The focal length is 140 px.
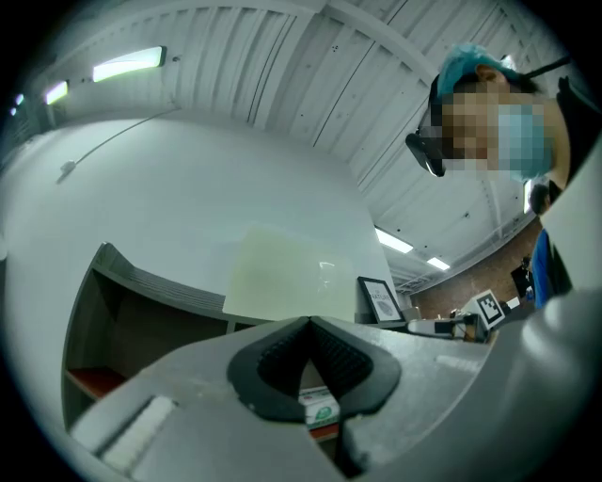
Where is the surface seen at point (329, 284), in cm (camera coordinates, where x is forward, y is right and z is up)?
(47.3, 8.4, -13.9)

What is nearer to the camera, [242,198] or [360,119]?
[242,198]

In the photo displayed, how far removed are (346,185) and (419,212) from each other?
181.2 cm

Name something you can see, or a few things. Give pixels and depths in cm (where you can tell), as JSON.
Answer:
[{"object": "plain white wall", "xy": [217, 197], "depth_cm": 47.8}, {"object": "flat pack", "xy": [319, 408]}]

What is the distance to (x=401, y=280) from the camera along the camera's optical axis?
3.900 metres

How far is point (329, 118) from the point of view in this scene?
110.4 centimetres

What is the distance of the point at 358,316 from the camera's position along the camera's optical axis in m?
0.443

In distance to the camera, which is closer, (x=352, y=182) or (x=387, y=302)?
(x=387, y=302)

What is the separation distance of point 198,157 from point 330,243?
783 millimetres

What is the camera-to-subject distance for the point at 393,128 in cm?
110.0

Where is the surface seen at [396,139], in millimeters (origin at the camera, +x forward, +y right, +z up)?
(1190, 1007, 1158)

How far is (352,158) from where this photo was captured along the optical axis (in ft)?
4.677

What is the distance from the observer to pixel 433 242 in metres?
2.563

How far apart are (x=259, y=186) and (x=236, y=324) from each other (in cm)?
57.8

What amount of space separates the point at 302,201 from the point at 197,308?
0.603 metres

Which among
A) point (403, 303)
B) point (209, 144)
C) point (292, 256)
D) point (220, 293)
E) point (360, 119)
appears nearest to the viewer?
point (220, 293)

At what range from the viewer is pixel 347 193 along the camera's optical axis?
0.967 metres

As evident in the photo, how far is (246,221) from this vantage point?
0.475 metres
